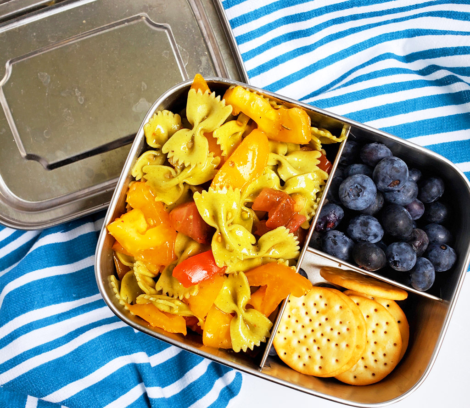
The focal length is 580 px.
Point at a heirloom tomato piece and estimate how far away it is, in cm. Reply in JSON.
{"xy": [197, 269], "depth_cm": 25.6}
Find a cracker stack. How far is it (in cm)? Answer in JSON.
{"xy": [344, 329], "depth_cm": 29.1}
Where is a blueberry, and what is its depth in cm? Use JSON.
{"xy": [403, 194], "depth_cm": 28.2}
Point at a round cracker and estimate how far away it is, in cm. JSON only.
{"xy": [376, 345], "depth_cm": 29.6}
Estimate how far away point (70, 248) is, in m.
0.314
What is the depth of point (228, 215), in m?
0.260
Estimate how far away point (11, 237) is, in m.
0.320
